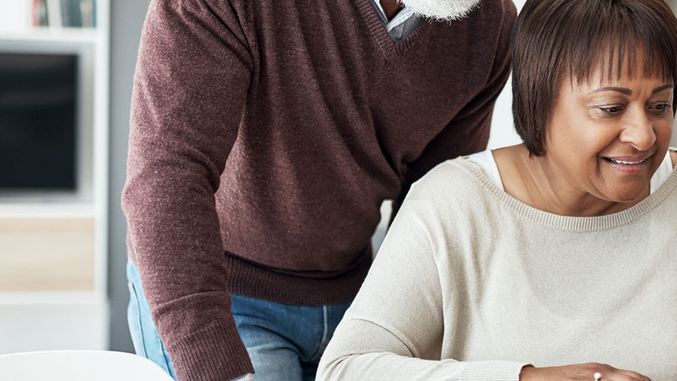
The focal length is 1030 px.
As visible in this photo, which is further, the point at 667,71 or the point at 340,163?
the point at 340,163

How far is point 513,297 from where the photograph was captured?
4.28ft

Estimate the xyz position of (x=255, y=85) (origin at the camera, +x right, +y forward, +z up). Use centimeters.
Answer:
(-12, 146, 15)

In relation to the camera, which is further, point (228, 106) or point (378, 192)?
point (378, 192)

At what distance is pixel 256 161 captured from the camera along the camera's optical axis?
154 centimetres

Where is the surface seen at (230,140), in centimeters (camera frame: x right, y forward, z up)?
(-14, 132, 6)

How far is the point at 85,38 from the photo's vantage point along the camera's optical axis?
17.9ft

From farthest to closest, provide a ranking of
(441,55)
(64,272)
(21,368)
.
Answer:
(64,272) > (441,55) > (21,368)

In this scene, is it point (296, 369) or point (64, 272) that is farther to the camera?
point (64, 272)

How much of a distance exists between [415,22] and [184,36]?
1.19 feet

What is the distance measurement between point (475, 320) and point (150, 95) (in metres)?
0.50

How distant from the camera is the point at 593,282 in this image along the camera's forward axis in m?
1.31

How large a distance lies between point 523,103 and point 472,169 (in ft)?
0.38

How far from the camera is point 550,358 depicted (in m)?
1.27

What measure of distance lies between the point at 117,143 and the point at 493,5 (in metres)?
4.24

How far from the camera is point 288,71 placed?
146cm

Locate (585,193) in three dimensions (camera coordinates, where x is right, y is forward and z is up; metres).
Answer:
(0.34, 1.37, 0.00)

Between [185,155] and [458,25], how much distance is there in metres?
0.52

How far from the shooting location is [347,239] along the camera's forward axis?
5.42 ft

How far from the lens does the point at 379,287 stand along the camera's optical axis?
4.16 feet

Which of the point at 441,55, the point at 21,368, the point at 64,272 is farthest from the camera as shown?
the point at 64,272

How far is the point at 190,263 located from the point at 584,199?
0.54 meters

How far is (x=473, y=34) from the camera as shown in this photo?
1.58 m
